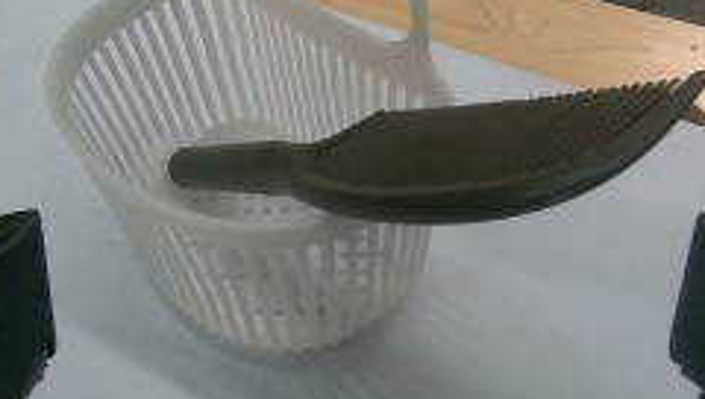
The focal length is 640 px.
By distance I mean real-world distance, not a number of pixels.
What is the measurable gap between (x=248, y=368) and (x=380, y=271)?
0.071m

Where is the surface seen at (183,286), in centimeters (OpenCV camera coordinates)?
(-5.9, 3.0, 21.7)

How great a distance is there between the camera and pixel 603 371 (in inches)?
9.23

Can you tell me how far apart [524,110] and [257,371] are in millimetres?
142

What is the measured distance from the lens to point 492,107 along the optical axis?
0.540 feet

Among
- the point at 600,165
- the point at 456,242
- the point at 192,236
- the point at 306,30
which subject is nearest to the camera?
the point at 600,165

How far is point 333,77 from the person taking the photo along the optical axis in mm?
230

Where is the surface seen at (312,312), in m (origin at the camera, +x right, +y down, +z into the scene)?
(-0.014, 0.038, 0.212)

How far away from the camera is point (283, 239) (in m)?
0.168

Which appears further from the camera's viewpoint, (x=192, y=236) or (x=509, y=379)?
(x=509, y=379)

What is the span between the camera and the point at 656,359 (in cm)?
23.6

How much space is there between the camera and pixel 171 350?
0.804 feet

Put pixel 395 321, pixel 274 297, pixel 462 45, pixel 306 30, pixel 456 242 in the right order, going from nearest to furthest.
pixel 274 297, pixel 306 30, pixel 395 321, pixel 456 242, pixel 462 45

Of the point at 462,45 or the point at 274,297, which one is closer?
the point at 274,297

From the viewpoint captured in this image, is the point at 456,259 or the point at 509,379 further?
the point at 456,259

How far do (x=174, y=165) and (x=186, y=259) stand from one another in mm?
72

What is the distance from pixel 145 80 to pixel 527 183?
0.617ft

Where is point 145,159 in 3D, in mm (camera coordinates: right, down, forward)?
(-90, -17, 269)

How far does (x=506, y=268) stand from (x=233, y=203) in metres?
0.118

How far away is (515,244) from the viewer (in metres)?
0.268

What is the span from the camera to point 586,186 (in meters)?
0.113

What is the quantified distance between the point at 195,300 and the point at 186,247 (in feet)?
0.146

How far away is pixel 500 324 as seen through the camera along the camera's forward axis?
0.247 meters
